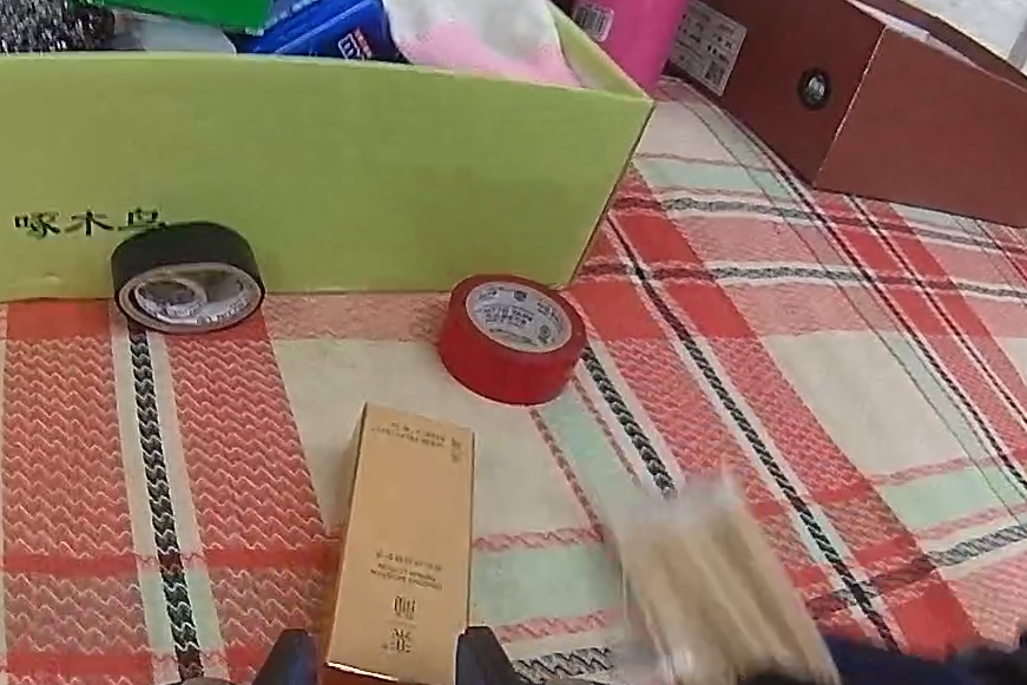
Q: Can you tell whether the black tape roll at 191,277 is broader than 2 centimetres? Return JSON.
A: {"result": true}
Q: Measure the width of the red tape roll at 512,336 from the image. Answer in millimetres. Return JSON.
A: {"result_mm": 44}
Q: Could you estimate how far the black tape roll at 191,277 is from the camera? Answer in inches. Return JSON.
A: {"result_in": 10.1}
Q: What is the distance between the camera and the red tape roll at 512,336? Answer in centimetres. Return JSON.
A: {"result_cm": 27.5}
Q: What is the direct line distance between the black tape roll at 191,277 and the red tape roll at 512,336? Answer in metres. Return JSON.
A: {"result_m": 0.101}
